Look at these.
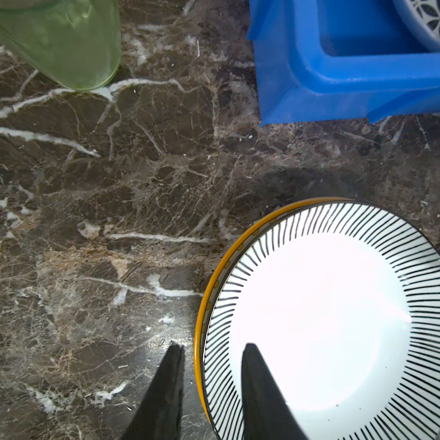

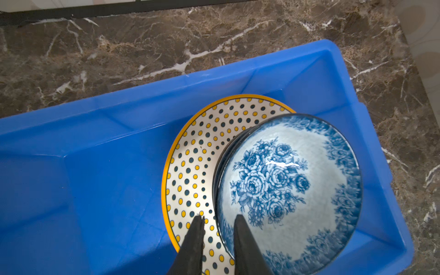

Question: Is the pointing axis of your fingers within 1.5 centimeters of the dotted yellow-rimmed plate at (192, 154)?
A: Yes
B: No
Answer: B: No

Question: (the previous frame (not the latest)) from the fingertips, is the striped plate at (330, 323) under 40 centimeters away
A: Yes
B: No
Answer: A: Yes

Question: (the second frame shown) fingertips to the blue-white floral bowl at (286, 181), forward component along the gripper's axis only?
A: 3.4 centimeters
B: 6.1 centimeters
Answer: B: 6.1 centimeters

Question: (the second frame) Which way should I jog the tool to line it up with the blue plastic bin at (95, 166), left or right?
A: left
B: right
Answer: A: left

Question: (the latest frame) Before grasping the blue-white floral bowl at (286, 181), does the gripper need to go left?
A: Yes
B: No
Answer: B: No

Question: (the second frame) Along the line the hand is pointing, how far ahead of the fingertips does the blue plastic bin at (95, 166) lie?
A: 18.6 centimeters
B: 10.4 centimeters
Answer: B: 10.4 centimeters

